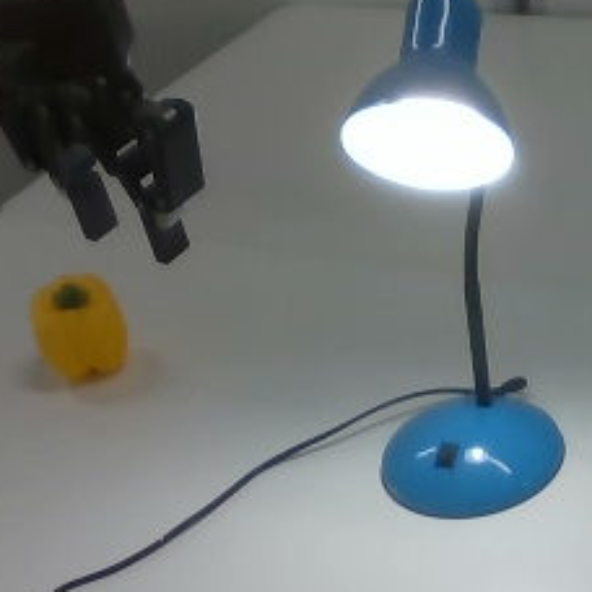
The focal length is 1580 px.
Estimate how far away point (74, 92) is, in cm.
83.6
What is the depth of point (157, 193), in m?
0.852
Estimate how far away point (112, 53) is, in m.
0.816
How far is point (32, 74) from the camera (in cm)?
80.3
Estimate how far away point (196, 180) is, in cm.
85.9
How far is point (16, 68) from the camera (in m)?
0.804
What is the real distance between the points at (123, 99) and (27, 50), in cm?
5.6
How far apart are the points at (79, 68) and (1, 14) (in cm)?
4.5
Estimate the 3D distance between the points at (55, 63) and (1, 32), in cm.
3.0
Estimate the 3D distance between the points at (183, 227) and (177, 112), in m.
0.083
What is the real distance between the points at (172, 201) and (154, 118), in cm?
5.1
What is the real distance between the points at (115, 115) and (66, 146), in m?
0.068
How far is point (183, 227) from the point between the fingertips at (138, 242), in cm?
4.5
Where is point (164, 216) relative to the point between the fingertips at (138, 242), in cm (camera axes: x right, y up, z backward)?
2.5, 1.1, 4.5
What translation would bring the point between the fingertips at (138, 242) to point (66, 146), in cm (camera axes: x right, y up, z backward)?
-3.2, 5.1, 3.4
